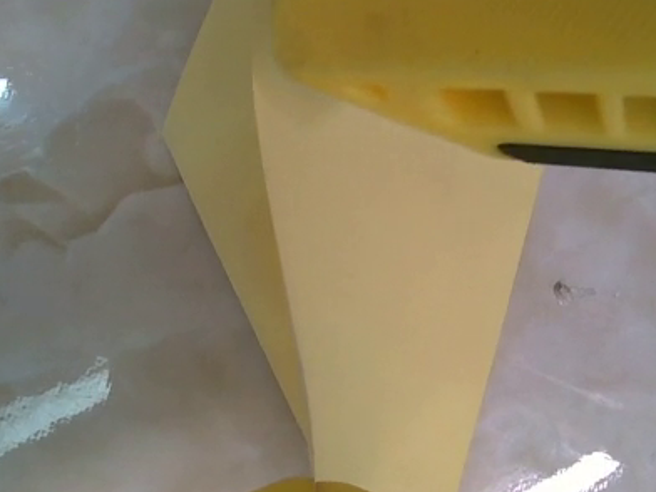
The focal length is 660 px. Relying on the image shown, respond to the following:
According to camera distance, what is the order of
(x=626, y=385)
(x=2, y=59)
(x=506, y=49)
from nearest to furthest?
(x=506, y=49) < (x=2, y=59) < (x=626, y=385)

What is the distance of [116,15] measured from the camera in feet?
0.526

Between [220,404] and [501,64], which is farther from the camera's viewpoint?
[220,404]

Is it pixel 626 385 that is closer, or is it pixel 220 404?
pixel 220 404

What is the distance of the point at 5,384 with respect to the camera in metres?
0.146

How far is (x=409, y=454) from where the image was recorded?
0.511 ft

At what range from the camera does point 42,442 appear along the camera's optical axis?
0.146 metres

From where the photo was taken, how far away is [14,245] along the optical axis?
0.490ft

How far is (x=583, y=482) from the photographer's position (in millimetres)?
176

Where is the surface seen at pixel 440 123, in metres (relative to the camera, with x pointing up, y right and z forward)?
(0.016, 0.014, 0.085)

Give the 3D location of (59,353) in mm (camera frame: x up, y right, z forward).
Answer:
(-25, -62, 149)

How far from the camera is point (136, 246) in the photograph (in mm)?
156

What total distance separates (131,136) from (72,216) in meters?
0.024

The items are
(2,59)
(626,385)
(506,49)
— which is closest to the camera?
(506,49)

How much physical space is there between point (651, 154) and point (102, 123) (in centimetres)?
12.2

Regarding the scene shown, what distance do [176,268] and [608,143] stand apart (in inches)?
4.18

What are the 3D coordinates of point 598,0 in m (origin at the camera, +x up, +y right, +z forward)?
(0.024, 0.027, 0.066)

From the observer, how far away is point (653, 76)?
0.064 metres

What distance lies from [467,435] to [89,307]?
0.098 m

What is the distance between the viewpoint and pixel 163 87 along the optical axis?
16.1cm

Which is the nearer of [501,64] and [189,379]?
[501,64]

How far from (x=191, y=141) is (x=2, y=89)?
47 mm

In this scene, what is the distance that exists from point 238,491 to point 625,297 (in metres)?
0.117
